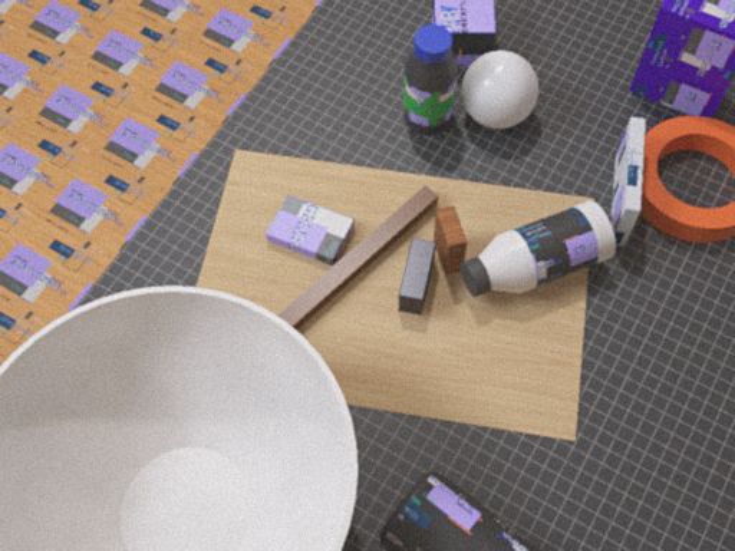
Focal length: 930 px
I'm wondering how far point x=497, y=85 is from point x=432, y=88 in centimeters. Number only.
5.6
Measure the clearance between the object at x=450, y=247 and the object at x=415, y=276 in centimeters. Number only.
0.4
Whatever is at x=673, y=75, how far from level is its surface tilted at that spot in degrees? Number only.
90
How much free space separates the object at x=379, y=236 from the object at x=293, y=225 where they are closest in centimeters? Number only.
0.5
